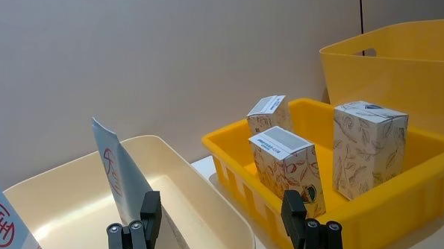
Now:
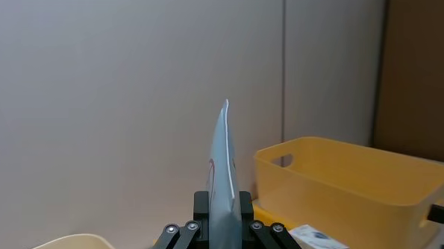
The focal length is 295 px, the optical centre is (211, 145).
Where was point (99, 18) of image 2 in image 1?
out of view
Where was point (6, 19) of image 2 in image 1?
out of view
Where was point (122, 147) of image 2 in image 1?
[168, 52]
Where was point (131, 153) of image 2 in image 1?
[178, 57]
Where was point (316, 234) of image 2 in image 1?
[368, 106]
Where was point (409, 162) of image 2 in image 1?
out of view
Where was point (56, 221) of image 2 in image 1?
[120, 124]
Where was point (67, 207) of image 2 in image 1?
[128, 112]
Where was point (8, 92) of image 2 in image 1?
[56, 6]
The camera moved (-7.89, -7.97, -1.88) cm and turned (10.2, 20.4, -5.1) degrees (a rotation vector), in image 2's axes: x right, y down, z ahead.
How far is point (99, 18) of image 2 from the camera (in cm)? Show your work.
Same point in image 1: out of view, so can't triangulate
Depth by eye ≈ 37.4 cm
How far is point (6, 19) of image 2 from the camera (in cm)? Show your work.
Same point in image 1: out of view, so can't triangulate
Depth by eye ≈ 31.6 cm
